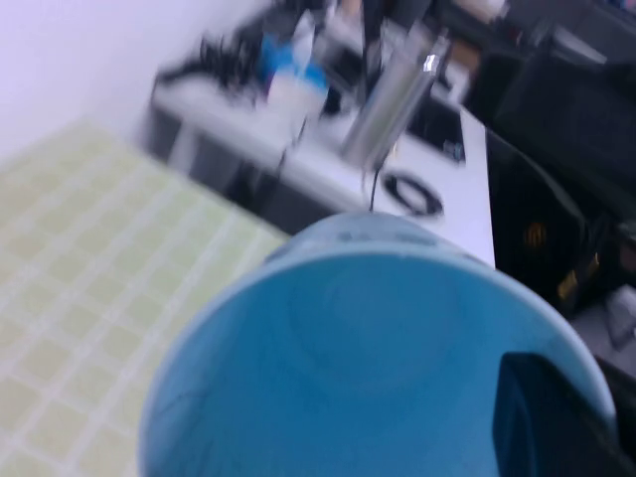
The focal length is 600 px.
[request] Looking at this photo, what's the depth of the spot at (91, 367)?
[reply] Around 49.6 cm.
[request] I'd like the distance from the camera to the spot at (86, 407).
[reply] Around 46.5 cm.
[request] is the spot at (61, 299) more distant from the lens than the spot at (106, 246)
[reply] Nope.
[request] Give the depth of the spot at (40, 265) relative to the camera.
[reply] Around 55.5 cm.
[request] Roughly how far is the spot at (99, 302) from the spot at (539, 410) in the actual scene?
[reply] Around 51.9 cm.
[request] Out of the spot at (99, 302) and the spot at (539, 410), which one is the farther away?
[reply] The spot at (99, 302).
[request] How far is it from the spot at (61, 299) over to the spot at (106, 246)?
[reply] Around 9.6 cm.
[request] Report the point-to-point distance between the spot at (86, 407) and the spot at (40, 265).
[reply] Around 15.8 cm.
